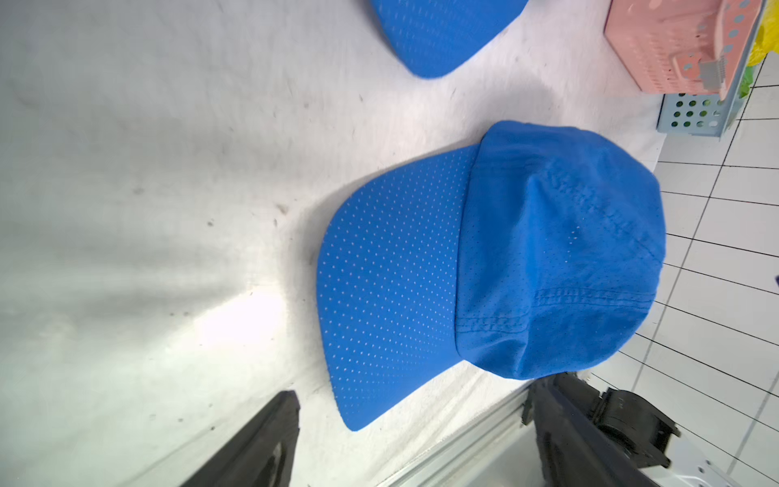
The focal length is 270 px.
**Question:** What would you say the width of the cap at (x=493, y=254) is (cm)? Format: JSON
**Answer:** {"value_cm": 21.3}

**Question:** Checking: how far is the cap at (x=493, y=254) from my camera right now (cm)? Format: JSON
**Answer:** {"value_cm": 17.1}

